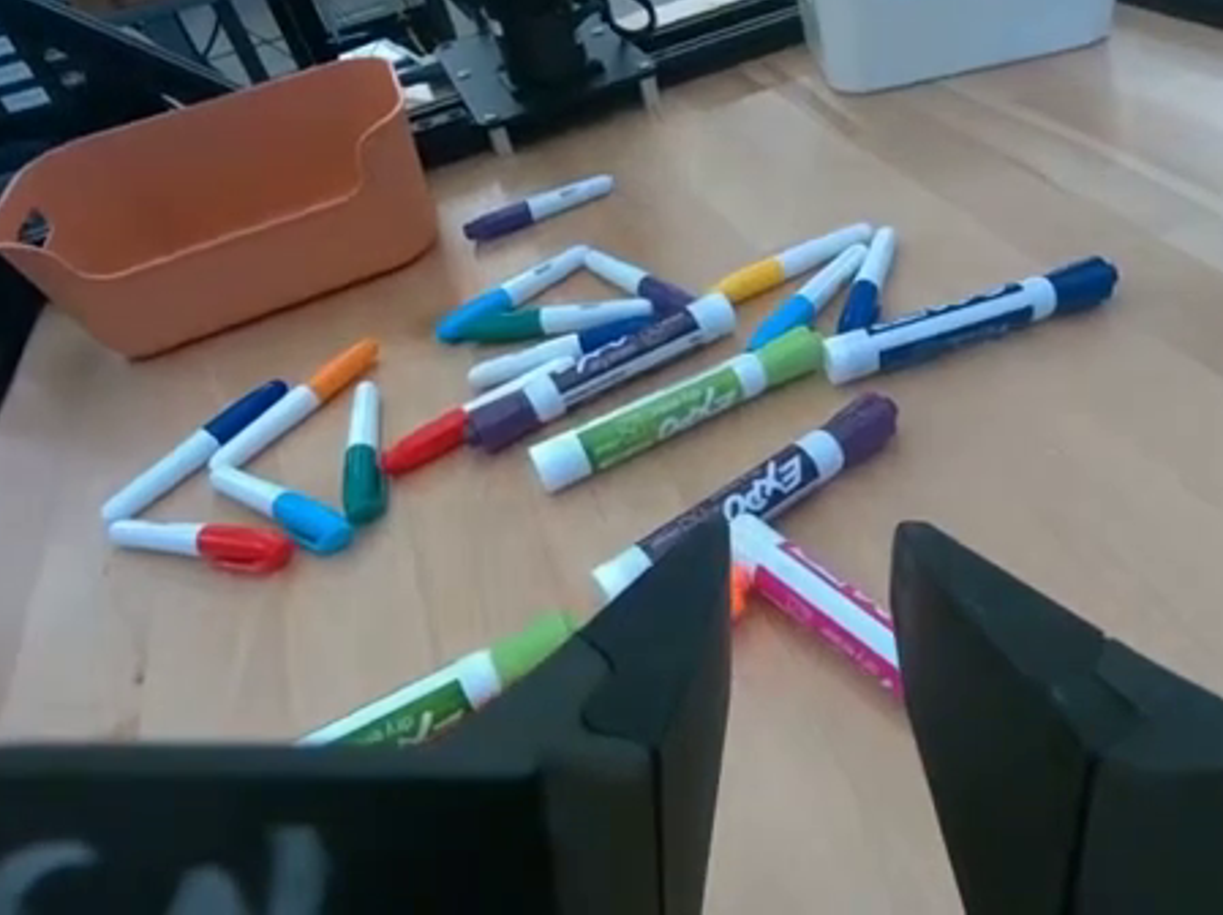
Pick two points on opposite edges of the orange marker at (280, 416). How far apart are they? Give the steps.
Real span ≈ 8.9 cm
Edges: (212, 468), (377, 344)
Span in pixels = √((377 − 212)² + (468 − 344)²) = 206 px
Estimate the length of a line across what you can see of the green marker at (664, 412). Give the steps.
Real span ≈ 11.8 cm
Edges: (536, 472), (818, 341)
Span in pixels = √((818 − 536)² + (472 − 341)²) = 311 px
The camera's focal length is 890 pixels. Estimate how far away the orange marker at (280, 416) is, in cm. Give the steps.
Distance from the camera = focal length × real span ÷ span in pixels = 890 × 8.9 ÷ 206 = 38.5 cm
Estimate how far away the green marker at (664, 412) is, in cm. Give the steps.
Distance from the camera = focal length × real span ÷ span in pixels = 890 × 11.8 ÷ 311 = 33.8 cm
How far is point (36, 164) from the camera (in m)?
0.48
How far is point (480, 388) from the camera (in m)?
0.38
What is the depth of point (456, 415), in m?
0.35
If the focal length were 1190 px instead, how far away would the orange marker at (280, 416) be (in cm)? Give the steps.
Distance from the camera = focal length × real span ÷ span in pixels = 1190 × 8.9 ÷ 206 = 51.4 cm
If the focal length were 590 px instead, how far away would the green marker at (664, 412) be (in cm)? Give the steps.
Distance from the camera = focal length × real span ÷ span in pixels = 590 × 11.8 ÷ 311 = 22.4 cm
